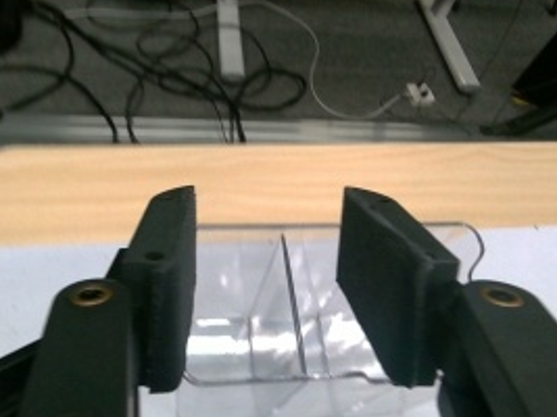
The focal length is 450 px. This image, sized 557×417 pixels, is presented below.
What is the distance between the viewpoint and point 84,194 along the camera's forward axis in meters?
0.305

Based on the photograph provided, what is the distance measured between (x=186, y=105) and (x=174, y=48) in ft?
0.719

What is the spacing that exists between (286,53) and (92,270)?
1.192 m

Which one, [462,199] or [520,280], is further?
[462,199]

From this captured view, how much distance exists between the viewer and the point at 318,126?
3.928 feet

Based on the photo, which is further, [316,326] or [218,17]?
[218,17]

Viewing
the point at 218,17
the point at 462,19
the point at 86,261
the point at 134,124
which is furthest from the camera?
the point at 462,19

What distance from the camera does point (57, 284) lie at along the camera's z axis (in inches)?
9.74

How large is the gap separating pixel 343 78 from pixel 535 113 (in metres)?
0.524

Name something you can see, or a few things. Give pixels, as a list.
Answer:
- clear holder (286, 386)

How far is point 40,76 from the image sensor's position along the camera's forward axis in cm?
114.7

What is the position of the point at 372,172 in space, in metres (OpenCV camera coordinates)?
(0.072, -0.028, 0.362)

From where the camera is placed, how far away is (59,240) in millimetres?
281

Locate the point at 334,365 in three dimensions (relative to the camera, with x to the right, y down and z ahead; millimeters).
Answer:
(31, 89, 257)

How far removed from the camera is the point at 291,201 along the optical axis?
332mm

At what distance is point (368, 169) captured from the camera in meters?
0.362

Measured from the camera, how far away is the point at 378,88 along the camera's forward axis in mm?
1326
